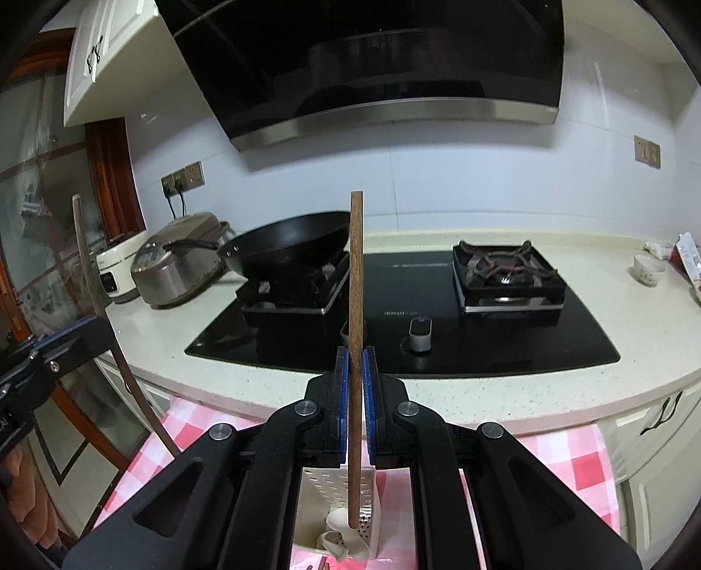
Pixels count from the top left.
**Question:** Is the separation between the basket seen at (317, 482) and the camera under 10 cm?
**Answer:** No

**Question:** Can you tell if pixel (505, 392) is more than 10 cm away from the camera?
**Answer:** Yes

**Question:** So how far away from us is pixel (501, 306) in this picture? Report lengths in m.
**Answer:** I'd estimate 0.431 m.

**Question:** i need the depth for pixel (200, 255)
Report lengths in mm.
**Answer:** Estimated at 707 mm.

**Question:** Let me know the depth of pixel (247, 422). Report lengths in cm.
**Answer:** I'd estimate 42.1 cm.

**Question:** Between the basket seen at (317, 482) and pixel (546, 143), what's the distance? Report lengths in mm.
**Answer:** 920 mm

